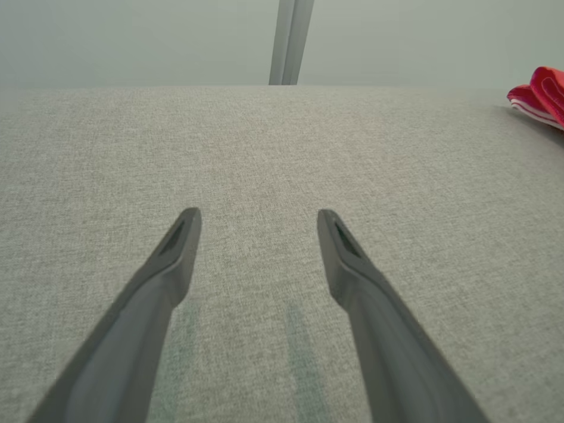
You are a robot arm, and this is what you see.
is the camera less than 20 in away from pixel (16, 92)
Yes.

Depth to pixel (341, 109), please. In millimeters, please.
307

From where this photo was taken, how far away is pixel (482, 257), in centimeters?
18.6

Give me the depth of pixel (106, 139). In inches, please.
8.1

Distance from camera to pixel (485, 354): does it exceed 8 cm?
Yes.

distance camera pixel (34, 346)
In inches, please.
4.1

